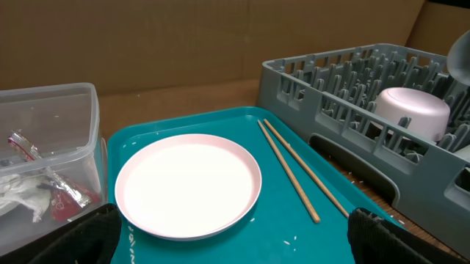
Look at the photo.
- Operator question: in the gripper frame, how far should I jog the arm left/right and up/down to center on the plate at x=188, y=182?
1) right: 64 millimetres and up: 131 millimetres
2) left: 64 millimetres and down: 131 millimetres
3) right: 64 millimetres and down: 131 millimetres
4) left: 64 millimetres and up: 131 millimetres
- 2
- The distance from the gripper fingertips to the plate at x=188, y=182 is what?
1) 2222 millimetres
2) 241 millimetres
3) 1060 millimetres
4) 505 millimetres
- 2
